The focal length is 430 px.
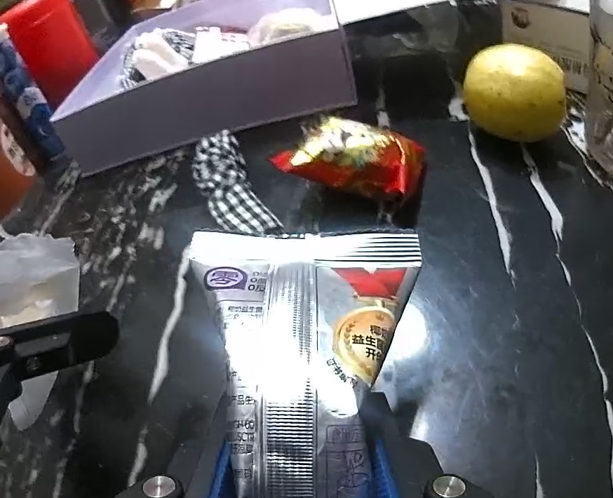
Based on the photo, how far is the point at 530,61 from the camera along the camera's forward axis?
185mm

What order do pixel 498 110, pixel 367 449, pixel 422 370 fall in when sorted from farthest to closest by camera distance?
pixel 498 110, pixel 422 370, pixel 367 449

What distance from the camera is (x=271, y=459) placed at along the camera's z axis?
88 mm

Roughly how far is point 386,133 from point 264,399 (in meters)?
0.144

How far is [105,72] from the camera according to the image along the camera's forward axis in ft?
1.174

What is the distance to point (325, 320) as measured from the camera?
10.7 centimetres

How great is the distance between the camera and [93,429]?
16.2 cm

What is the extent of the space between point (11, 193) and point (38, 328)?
0.238 metres

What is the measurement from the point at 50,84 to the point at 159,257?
260mm

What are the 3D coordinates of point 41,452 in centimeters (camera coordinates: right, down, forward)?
(-12.5, 9.2, 15.8)

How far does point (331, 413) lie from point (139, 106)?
25.7cm

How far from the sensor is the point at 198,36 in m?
0.374

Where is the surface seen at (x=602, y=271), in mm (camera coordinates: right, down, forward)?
(128, 7, 155)

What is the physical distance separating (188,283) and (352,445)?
0.451 ft

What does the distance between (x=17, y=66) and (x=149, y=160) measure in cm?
17.0

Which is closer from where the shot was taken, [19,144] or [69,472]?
[69,472]

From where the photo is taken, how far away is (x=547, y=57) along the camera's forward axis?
0.186 meters

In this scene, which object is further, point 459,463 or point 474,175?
point 474,175

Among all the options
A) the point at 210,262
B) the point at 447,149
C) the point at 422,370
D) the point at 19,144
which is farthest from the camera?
the point at 19,144

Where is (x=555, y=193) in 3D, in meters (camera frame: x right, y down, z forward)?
(0.124, -0.030, 0.190)

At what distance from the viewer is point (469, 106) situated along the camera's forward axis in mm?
217

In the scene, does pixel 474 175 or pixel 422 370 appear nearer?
pixel 422 370

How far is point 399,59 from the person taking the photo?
0.320m
